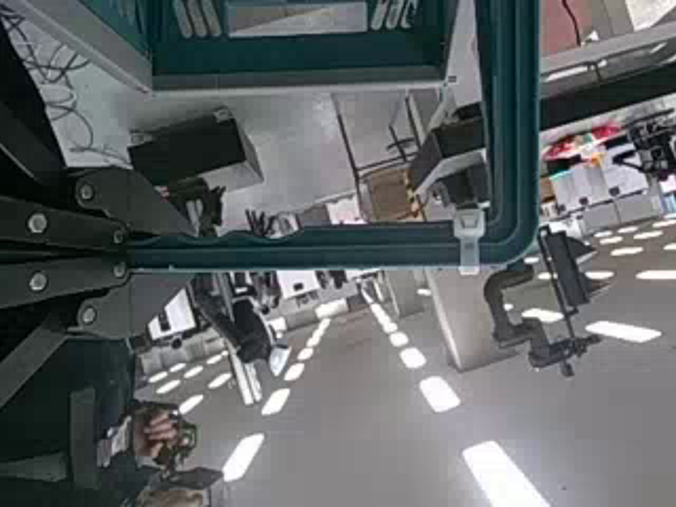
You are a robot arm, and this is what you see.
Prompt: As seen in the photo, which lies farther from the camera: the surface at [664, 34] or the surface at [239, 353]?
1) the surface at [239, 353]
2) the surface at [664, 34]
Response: 1

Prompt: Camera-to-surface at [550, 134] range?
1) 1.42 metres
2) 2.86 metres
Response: 1

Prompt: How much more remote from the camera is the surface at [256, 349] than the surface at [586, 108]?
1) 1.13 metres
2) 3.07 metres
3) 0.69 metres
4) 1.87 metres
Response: 1

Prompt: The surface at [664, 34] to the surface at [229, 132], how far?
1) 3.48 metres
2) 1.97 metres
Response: 2

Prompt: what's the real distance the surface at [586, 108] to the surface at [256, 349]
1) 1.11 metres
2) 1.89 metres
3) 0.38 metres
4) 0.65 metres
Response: 2

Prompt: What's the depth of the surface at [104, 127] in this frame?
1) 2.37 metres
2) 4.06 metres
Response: 1

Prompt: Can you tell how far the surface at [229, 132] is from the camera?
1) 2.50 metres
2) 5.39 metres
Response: 1

